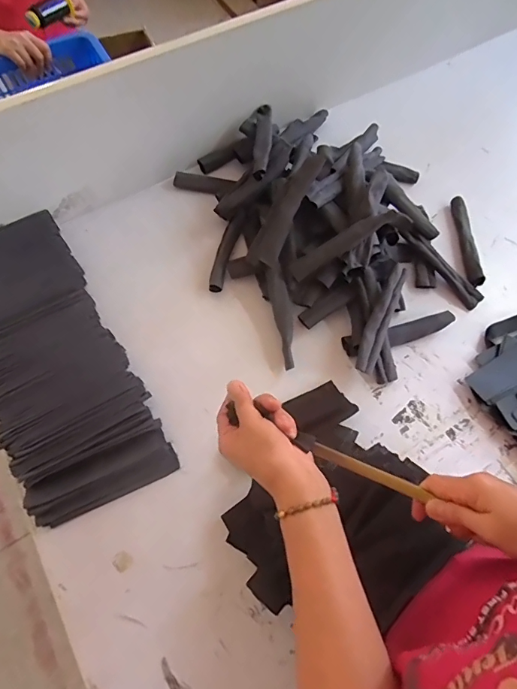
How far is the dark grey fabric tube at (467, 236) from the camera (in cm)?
79.8
